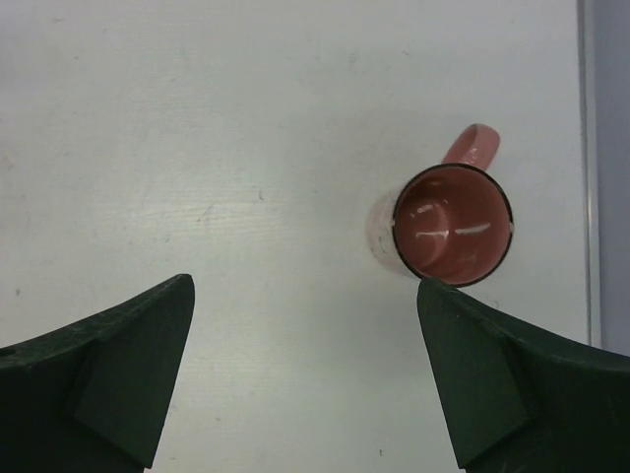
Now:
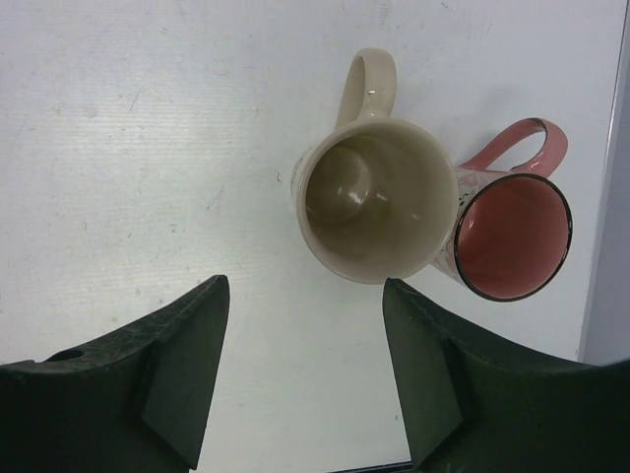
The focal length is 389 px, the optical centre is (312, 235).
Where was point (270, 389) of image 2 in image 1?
[246, 405]
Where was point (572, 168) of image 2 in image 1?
[548, 190]
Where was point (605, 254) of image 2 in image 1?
[603, 281]
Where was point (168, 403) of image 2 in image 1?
on the gripper
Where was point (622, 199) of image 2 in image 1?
[612, 224]
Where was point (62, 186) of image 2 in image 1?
[81, 199]
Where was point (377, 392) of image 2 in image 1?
[358, 420]
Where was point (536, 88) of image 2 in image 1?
[500, 117]
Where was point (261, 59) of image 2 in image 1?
[248, 99]
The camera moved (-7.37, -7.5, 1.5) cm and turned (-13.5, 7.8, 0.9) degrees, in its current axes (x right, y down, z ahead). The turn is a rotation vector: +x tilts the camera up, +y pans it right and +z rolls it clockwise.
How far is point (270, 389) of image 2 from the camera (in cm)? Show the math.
In image 1: (246, 405)
Lens distortion: small
Without the rotation = (246, 405) rotated by (13.5, -7.8, -0.9) degrees = (198, 309)
Shift in y = 309 - 389 = -80 px
Pixels from centre = 309 - 235 = 74 px
Depth = (focal length · move down - pixels from centre · move ahead) / shift = (389 · (-7.5) - 74 · 1.5) / (-80) = (-2917.5 - 111) / (-80) = -3028.5 / (-80) = 37.9 cm
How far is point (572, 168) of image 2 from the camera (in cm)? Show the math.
In image 1: (548, 190)
Lens distortion: small
Without the rotation = (548, 190) rotated by (13.5, -7.8, -0.9) degrees = (490, 96)
Shift in x = 490 - 572 = -82 px
Pixels from centre = 490 - 312 = 178 px
Depth = (focal length · move right - pixels from centre · move ahead) / shift = (389 · (-7.37) - 178 · 1.5) / (-82) = (-2866.93 - 267) / (-82) = -3133.93 / (-82) = 38.2 cm
